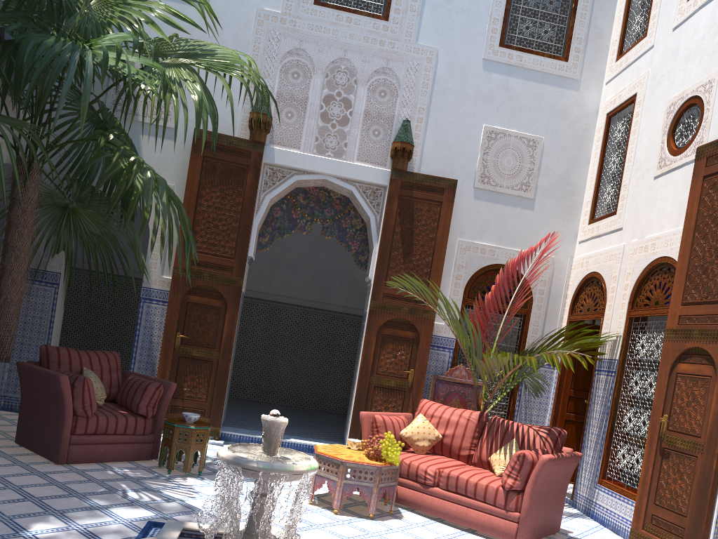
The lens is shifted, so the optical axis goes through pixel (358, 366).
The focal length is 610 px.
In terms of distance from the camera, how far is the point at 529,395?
553cm

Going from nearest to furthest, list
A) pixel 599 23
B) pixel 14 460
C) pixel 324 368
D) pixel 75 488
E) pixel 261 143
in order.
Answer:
pixel 75 488 < pixel 14 460 < pixel 261 143 < pixel 599 23 < pixel 324 368

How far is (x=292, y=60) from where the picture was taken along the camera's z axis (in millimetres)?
5165

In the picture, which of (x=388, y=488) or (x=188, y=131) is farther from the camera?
(x=188, y=131)

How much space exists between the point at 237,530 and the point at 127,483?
142 cm

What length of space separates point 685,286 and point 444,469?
6.03 feet

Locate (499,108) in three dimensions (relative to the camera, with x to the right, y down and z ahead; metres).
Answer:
(1.23, -2.26, 5.39)

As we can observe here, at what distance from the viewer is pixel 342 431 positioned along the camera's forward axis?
21.1 ft

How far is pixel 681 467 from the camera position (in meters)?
3.54

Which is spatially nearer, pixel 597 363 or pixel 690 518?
pixel 690 518

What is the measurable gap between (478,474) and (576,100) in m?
3.67

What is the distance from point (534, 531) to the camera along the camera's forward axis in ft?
11.7

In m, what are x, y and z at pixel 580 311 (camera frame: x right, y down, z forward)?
(1.91, -0.48, 5.31)

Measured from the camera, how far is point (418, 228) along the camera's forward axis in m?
5.25

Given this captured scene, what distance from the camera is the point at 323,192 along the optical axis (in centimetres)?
552

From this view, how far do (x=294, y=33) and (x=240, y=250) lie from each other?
6.17 ft

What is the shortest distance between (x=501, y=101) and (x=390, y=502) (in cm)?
364

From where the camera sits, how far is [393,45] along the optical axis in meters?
5.26

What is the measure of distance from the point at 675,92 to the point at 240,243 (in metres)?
3.44

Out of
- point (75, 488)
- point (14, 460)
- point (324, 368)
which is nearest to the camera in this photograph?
point (75, 488)

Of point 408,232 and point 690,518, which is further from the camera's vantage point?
point 408,232

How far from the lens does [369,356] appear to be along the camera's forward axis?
5272 millimetres

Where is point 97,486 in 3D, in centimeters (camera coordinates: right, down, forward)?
(-142, 65, 333)
